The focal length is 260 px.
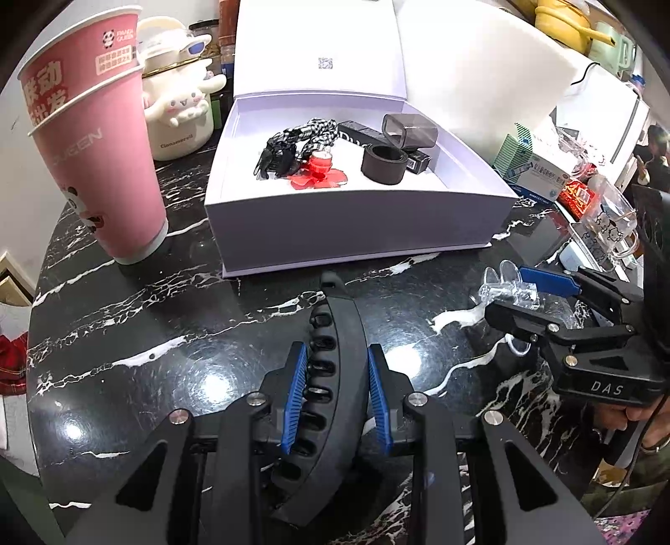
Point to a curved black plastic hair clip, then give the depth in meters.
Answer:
[335, 356], 0.112 meters

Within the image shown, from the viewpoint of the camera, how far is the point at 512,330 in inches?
4.94

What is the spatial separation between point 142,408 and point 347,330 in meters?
0.126

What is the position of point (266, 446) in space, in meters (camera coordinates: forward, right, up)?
(0.065, -0.020, -0.049)

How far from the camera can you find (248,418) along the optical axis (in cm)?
6.8

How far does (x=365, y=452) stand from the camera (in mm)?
108

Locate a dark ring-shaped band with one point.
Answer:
(384, 164)

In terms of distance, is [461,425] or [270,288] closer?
[461,425]

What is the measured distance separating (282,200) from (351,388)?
9.5 cm

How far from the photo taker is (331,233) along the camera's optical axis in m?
0.151

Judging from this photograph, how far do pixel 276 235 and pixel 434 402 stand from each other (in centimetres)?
11.5

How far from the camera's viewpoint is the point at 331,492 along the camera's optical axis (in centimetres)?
7.5

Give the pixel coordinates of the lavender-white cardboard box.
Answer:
[348,227]

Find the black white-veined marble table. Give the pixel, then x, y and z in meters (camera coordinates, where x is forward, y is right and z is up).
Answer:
(126,336), at (0.124, -0.135, -0.034)

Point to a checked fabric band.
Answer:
(310, 134)

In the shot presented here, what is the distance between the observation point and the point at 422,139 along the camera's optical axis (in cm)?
22.4

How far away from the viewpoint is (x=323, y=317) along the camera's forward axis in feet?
0.416

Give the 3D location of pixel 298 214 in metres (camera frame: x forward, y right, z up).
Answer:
(0.133, -0.019, 0.037)

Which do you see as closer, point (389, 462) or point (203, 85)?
point (389, 462)

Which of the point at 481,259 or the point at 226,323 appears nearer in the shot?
the point at 226,323

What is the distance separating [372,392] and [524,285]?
0.143m

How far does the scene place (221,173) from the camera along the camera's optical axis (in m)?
0.146
